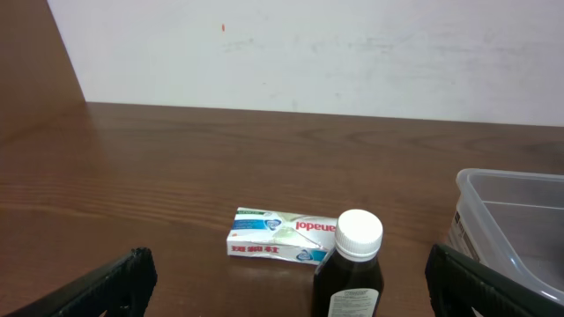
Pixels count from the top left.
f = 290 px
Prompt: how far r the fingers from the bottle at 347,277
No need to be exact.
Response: approx. 12 centimetres

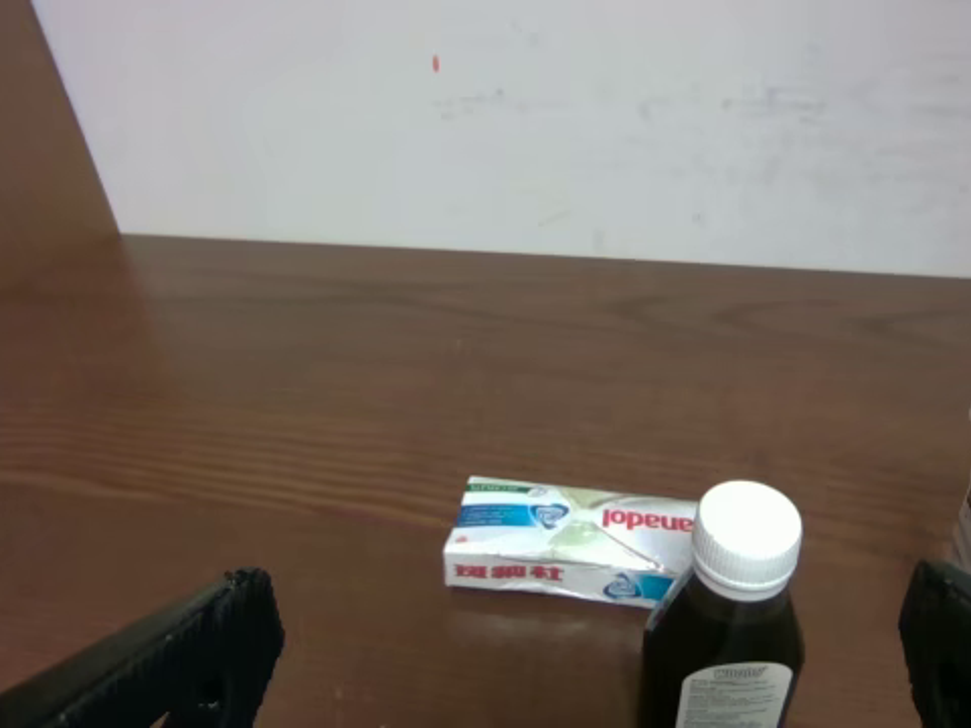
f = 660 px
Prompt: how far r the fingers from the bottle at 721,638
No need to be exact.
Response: approx. 12 centimetres

